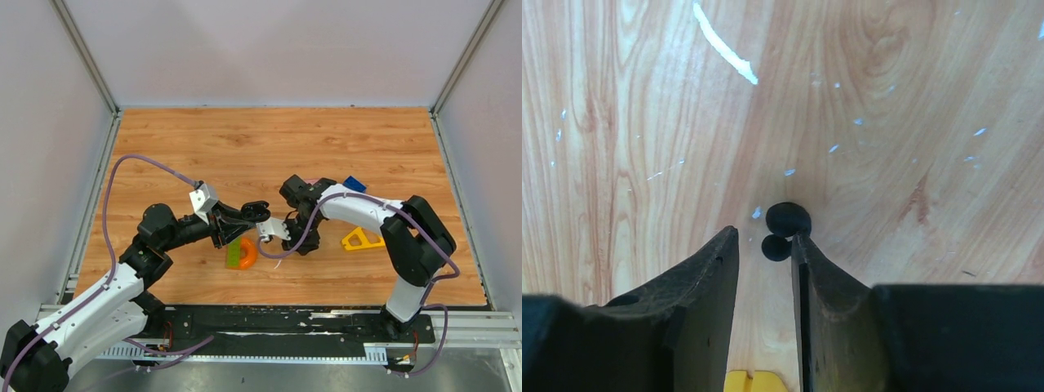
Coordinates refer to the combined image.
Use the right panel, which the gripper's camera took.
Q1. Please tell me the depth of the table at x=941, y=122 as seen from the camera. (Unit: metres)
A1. 0.132 metres

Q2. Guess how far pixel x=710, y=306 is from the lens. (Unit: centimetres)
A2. 9.3 centimetres

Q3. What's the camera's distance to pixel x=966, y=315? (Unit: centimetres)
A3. 3.3 centimetres

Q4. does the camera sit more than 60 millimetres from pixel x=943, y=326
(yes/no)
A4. No

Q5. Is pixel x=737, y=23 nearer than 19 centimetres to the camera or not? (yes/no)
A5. Yes

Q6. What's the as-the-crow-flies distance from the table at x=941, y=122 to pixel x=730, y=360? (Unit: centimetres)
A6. 18.3 centimetres

